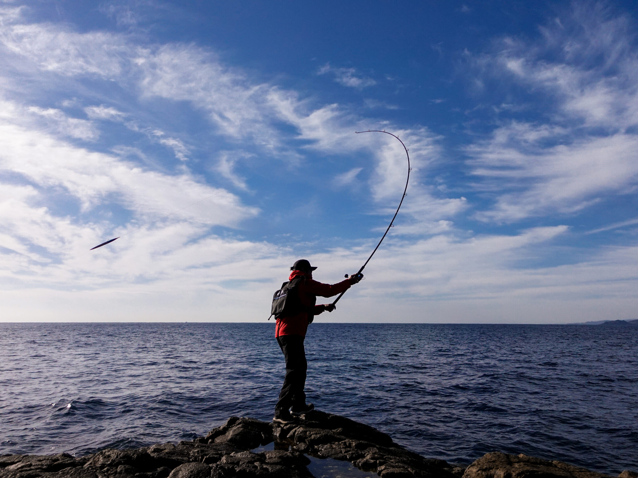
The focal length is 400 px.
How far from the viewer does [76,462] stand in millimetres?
5020

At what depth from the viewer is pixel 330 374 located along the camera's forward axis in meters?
16.9

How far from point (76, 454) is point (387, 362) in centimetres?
1721

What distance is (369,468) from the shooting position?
508 cm

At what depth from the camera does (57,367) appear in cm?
2092

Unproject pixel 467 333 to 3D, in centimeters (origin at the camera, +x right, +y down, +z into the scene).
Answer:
(2986, 1919, 7894)

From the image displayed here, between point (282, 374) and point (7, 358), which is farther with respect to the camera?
point (7, 358)

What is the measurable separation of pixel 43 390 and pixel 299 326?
12.9 metres

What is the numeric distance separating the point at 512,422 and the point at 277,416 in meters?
6.62

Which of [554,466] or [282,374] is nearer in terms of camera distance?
[554,466]

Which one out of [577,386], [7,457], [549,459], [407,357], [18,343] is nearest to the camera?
[7,457]

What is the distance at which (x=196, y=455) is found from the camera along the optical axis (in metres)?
5.31

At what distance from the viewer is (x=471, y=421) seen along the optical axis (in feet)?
32.5

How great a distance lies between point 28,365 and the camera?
21612 millimetres

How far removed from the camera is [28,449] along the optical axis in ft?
26.7

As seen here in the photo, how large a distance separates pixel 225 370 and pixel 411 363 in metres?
10.1

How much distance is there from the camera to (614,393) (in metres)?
13.6

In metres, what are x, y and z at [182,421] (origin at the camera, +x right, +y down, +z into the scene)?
(-3.35, 4.51, 9.78)

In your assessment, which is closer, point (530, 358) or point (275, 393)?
point (275, 393)

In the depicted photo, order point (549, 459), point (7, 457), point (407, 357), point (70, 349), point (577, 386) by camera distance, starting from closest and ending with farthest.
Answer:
point (7, 457) < point (549, 459) < point (577, 386) < point (407, 357) < point (70, 349)

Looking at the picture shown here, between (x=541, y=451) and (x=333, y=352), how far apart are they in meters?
22.2

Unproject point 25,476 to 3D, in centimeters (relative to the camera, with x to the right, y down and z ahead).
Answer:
(-326, 265, 445)

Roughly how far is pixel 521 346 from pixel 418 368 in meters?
24.7
